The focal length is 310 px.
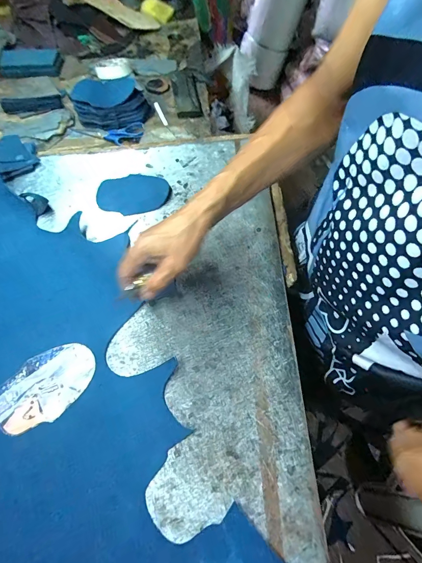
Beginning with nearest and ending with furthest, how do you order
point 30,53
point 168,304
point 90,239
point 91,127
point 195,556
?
point 195,556 → point 168,304 → point 90,239 → point 91,127 → point 30,53

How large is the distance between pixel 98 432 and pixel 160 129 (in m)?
0.563

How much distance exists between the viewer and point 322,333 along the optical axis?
49.3 centimetres

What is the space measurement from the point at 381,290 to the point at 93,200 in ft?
1.558

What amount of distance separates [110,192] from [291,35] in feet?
6.228

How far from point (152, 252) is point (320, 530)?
35.5 cm

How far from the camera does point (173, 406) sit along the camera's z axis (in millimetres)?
413

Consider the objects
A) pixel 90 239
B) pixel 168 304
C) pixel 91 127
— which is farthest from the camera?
pixel 91 127

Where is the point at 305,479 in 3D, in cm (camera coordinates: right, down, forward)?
(10.8, 22.6, 37.4)

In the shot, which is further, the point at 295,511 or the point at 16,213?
the point at 16,213

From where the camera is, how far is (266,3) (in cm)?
167.9

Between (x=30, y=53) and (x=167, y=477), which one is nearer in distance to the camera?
(x=167, y=477)

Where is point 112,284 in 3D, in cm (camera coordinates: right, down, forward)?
(-15.4, 0.3, 49.3)

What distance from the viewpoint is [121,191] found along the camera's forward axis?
1.807ft

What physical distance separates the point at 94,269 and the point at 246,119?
0.819 metres

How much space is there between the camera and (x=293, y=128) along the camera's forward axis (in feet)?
1.196

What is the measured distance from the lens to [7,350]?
0.469 metres

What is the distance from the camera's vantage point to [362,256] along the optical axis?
11.69 inches

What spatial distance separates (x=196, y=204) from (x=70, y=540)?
0.396 metres

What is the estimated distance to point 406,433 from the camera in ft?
1.280

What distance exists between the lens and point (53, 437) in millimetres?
401

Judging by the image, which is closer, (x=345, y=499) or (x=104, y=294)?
(x=104, y=294)

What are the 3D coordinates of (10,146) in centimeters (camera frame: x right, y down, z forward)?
(-37.8, -25.5, 58.2)
